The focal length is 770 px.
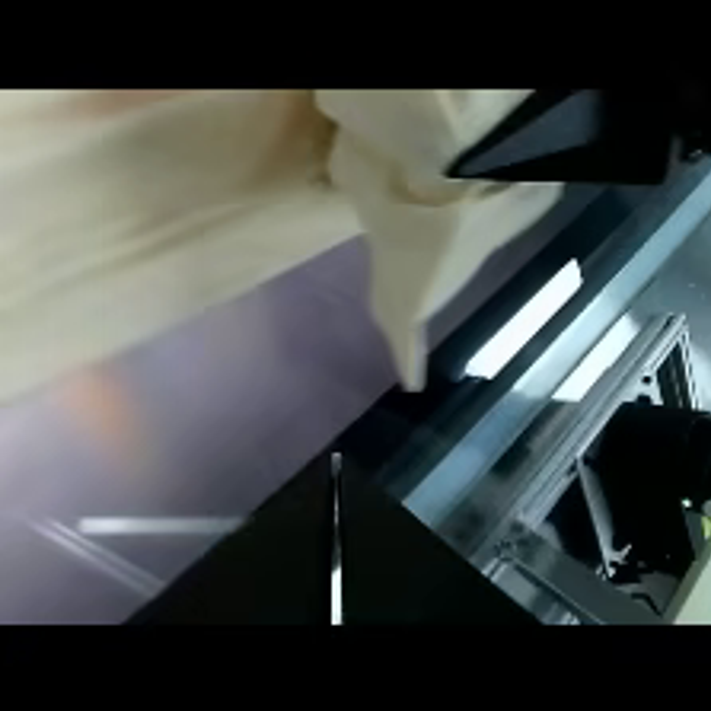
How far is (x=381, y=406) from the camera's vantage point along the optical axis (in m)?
0.534

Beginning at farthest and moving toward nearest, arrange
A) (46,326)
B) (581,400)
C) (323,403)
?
(581,400)
(323,403)
(46,326)

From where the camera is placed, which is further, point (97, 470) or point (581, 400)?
point (581, 400)

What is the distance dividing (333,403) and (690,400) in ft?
1.656

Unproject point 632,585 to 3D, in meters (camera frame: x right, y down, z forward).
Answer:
(0.270, 0.224, 0.749)

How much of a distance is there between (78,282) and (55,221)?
0.030m

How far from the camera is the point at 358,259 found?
1.657 ft

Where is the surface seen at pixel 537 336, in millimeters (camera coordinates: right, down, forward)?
(154, -16, 657)

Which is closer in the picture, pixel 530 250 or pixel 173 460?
pixel 173 460

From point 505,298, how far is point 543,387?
86 millimetres

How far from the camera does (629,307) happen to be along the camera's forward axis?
75.2 cm

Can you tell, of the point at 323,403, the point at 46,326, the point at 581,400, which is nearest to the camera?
the point at 46,326

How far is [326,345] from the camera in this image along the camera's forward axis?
0.492m

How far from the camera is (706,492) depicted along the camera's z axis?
2.116 feet

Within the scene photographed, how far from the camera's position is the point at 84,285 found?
1.196 feet

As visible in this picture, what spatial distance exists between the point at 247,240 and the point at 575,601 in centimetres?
32.8

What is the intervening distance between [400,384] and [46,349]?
0.261 metres

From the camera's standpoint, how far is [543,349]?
2.150 ft

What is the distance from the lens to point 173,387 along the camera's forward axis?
41.4 centimetres

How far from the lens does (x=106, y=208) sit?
1.201ft

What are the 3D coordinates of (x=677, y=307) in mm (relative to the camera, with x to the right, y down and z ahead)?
(341, -51, 822)

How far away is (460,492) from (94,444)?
0.297 m
